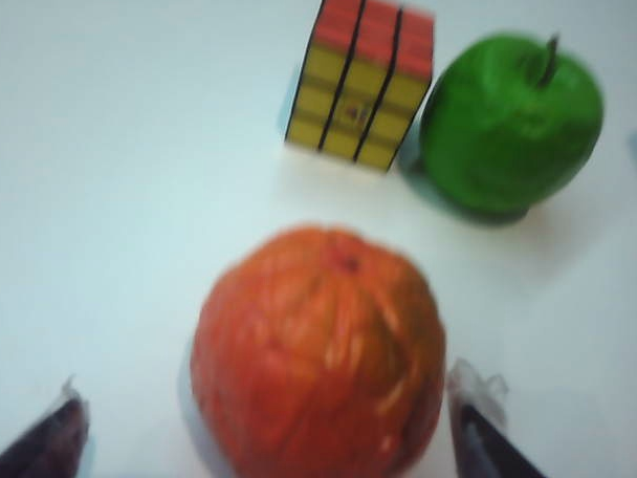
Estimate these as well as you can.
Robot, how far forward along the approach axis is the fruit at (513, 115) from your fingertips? about 5.2 inches
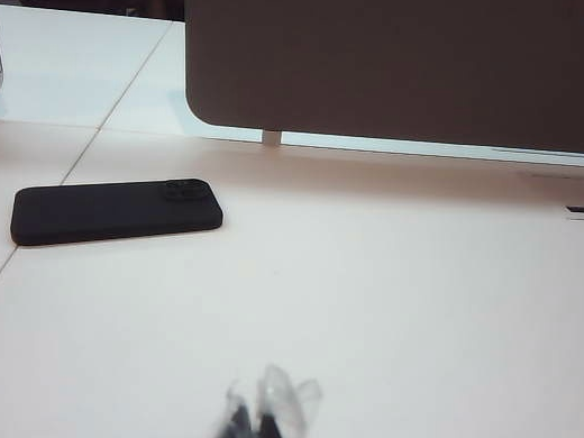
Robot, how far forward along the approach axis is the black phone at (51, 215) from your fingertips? about 11.5 inches
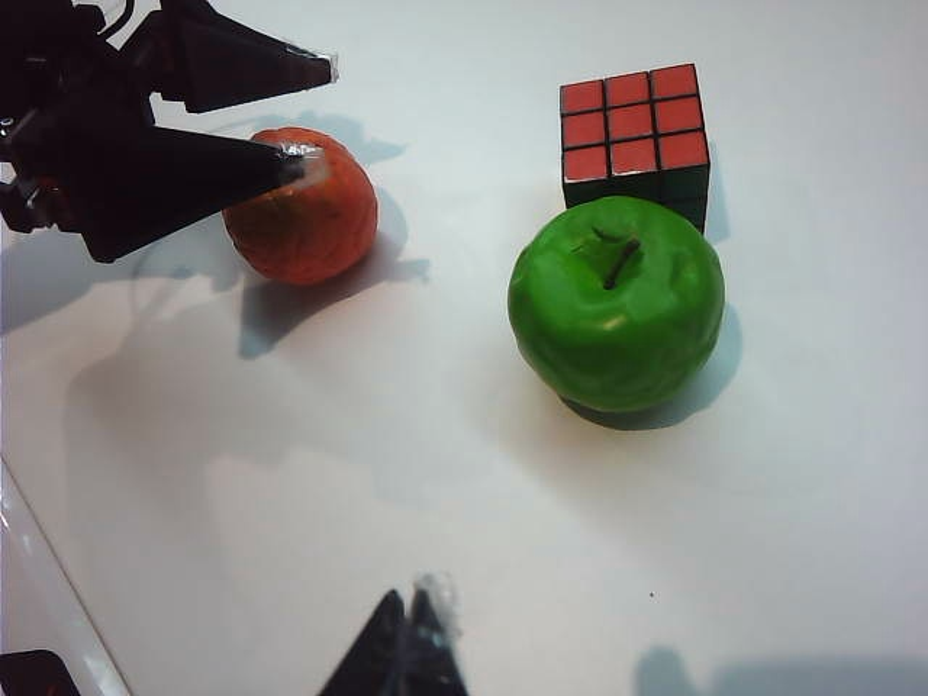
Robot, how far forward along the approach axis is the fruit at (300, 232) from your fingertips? about 8.4 inches
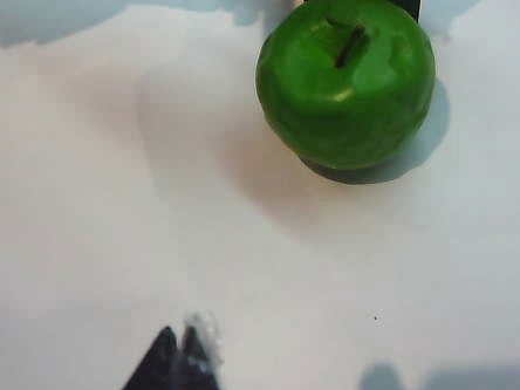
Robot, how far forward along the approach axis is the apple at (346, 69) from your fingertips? about 5.5 inches
